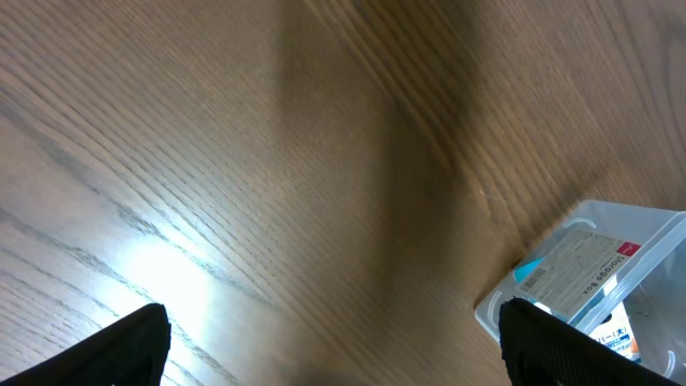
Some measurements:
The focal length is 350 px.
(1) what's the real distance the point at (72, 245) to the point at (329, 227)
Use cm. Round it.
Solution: ~18cm.
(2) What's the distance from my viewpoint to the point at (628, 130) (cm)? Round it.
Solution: ~34cm.
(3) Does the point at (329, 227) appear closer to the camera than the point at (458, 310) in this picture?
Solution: Yep.
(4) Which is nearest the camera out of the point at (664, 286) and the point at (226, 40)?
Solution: The point at (226, 40).
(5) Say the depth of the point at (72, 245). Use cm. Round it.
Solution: ~24cm.
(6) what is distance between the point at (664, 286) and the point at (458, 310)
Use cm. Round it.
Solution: ~27cm.
